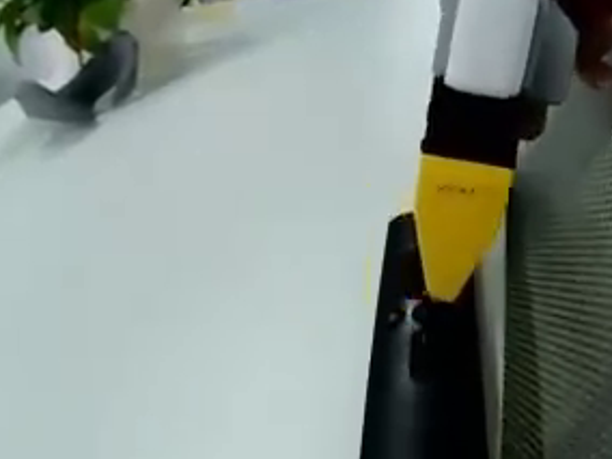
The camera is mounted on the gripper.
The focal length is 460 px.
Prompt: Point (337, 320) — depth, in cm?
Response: 17.8cm

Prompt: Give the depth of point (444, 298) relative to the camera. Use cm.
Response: 12.3cm

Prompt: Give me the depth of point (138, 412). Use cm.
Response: 16.0cm

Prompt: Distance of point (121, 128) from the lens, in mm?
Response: 445mm

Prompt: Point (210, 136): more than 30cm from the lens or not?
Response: Yes

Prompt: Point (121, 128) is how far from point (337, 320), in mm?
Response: 367mm

